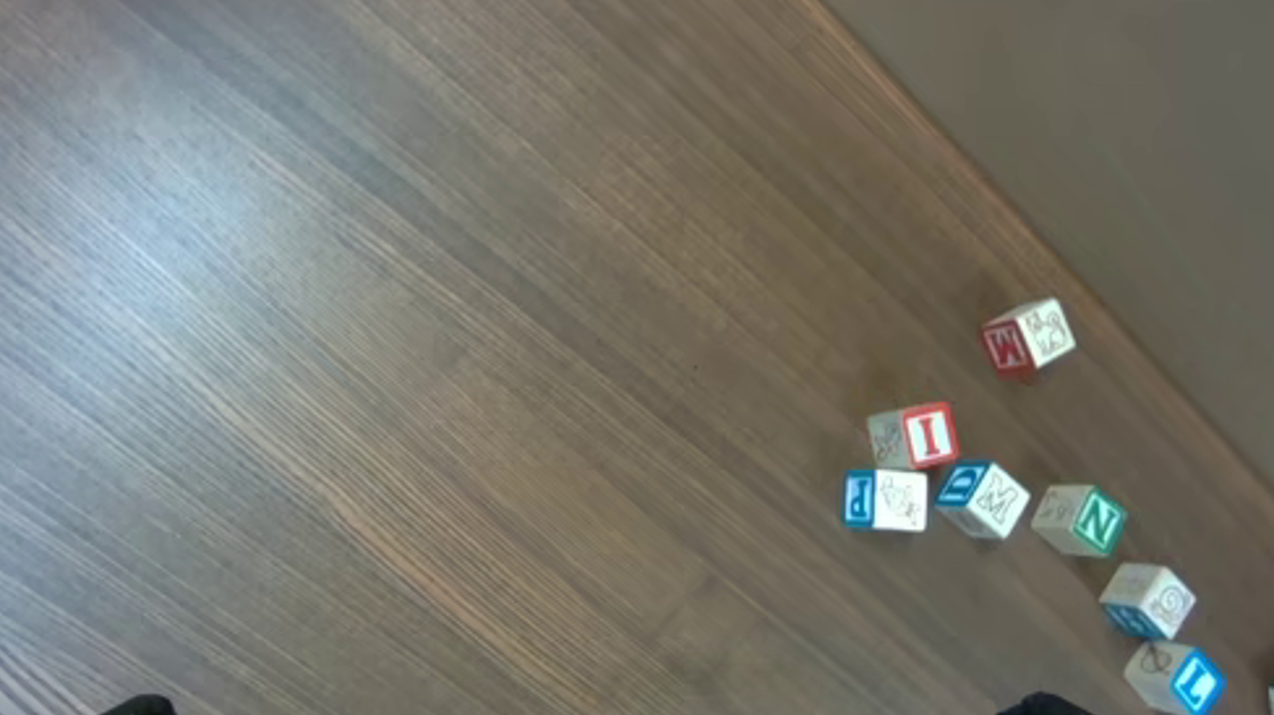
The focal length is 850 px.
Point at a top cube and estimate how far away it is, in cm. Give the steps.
Pixel: (1027, 335)
Edges: (1014, 309), (1043, 367)
Size in pixels = sqrt((1043 - 1014)^2 + (367 - 309)^2) = 65 px
Physical size ≈ 3.6 cm
Distance = focal length * physical size / size in pixels = 850 * 3.6 / 65 = 47.1 cm
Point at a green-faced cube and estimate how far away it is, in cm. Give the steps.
Pixel: (1079, 520)
Edges: (1063, 552), (1094, 489)
Size in pixels = sqrt((1094 - 1063)^2 + (552 - 489)^2) = 70 px
Physical size ≈ 4.1 cm
Distance = focal length * physical size / size in pixels = 850 * 4.1 / 70 = 49.8 cm
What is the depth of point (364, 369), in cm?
39.5
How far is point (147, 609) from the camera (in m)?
0.36
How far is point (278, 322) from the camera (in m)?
0.39
